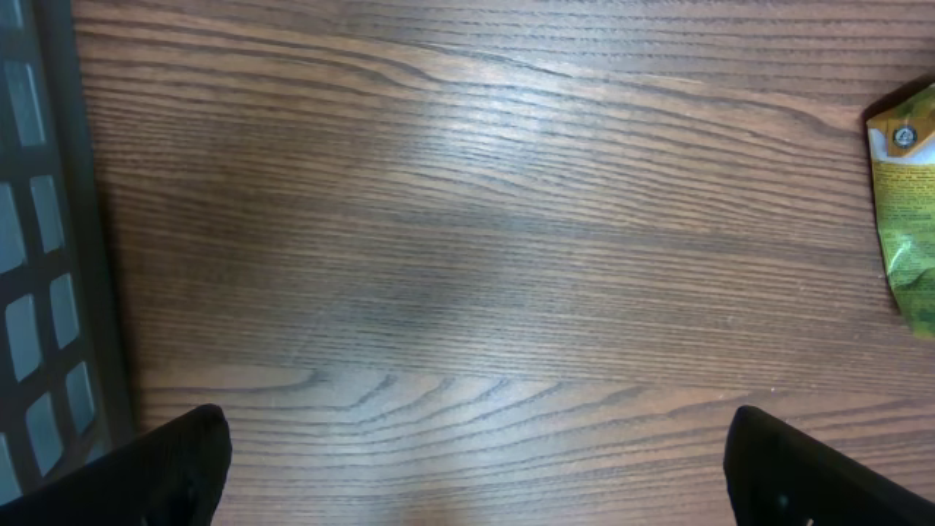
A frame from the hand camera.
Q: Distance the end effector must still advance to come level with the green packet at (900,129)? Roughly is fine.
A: about 17 cm
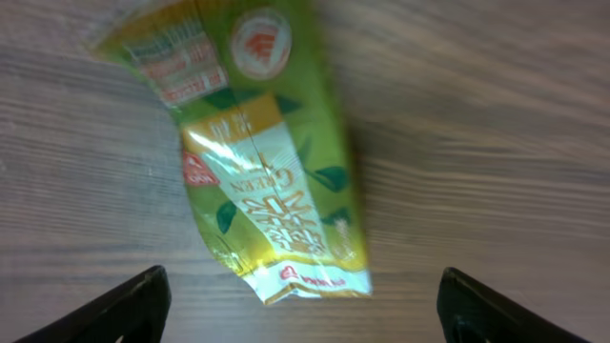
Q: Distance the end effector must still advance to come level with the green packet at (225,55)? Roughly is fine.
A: about 4 cm
